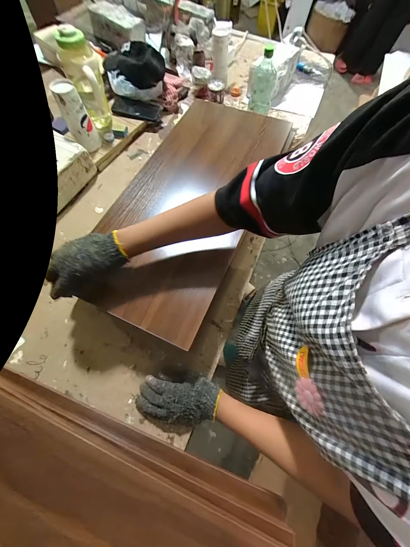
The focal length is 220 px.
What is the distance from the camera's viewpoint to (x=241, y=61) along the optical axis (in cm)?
109.6

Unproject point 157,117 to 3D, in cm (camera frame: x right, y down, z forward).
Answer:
(-19.2, -62.9, 88.2)

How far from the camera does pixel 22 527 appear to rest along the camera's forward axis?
324mm

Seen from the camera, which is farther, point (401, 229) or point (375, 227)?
point (375, 227)

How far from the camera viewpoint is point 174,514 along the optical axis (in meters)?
0.336

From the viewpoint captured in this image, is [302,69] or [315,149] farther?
[302,69]

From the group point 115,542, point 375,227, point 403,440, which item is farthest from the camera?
point 115,542

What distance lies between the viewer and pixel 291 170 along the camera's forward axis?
0.269m

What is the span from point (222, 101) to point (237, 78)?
21.8cm

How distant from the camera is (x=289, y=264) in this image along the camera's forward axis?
1548 mm

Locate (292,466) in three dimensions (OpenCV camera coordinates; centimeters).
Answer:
(12.7, 28.2, 31.9)

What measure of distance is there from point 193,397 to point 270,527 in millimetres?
229

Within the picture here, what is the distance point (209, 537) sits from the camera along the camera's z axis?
0.328 meters

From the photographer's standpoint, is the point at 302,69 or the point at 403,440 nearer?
the point at 403,440

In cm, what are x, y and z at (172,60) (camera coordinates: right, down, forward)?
(-16.4, -106.1, 109.1)

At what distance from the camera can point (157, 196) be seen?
553mm

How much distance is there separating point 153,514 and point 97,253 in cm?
42.2

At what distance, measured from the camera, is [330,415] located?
0.746 feet

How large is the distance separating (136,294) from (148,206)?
0.221 meters

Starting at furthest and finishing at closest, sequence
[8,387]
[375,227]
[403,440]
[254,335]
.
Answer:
[254,335] → [8,387] → [375,227] → [403,440]

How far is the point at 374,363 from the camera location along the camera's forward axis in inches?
7.48

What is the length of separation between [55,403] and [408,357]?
0.593 meters

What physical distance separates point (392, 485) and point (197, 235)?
370 millimetres
